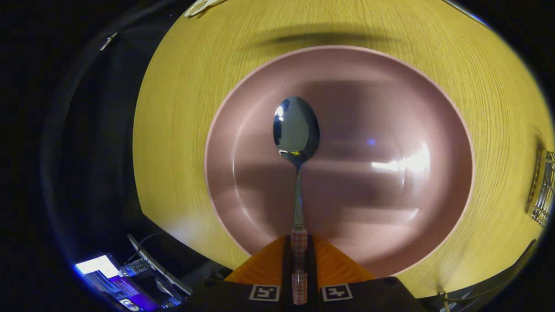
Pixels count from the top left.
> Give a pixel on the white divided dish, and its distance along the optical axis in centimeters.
Not found
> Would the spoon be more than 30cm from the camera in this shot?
No
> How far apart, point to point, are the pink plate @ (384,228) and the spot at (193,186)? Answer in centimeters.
22
